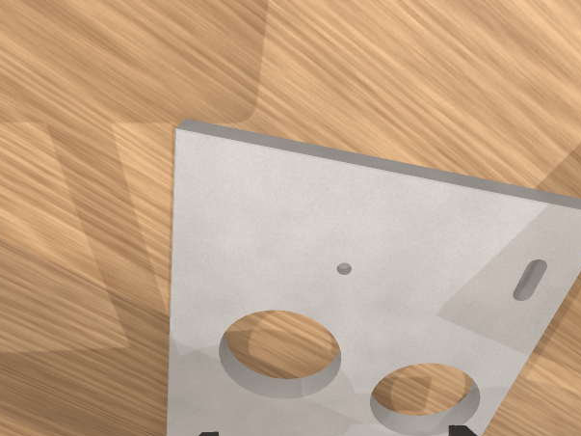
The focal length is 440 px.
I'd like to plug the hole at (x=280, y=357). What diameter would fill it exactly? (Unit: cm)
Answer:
5.0
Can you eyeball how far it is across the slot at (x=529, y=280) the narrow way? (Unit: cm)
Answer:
0.7
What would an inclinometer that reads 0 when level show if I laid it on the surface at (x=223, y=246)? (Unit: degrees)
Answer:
0
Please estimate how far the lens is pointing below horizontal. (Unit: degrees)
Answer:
61
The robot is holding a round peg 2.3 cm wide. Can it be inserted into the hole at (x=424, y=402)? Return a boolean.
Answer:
True
